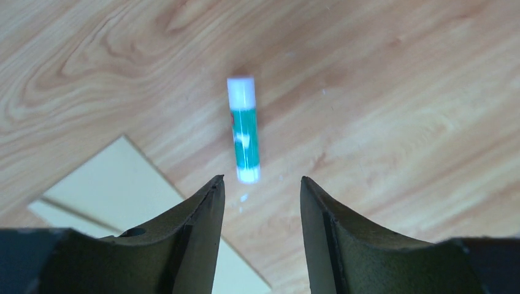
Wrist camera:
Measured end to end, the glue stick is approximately 0.084 meters.
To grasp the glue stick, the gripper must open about 0.019 meters.
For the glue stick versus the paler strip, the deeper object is the paler strip.
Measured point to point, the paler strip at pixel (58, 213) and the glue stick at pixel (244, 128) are 0.188 meters apart.
